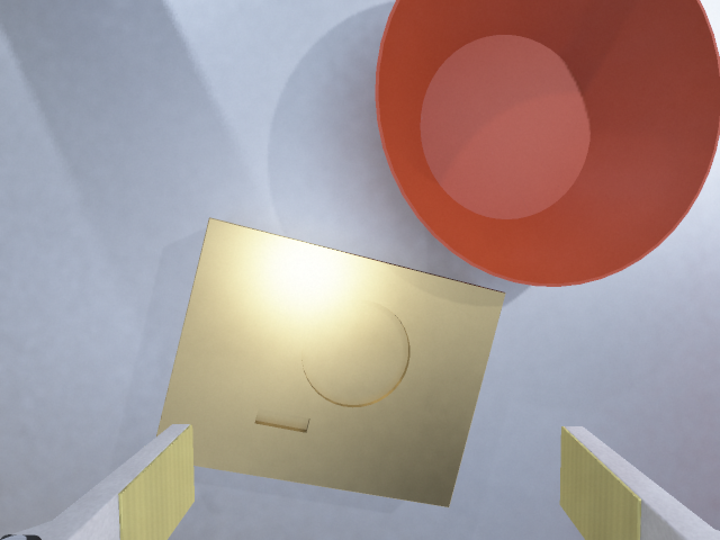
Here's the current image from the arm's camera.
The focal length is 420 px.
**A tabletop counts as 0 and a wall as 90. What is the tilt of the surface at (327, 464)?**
0°

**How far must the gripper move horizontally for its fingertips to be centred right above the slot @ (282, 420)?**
3.7 cm

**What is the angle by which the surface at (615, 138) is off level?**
53°

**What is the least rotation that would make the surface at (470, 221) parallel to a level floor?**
53°

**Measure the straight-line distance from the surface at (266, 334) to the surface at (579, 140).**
19.9 cm

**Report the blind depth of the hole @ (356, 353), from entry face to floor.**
0.3 cm

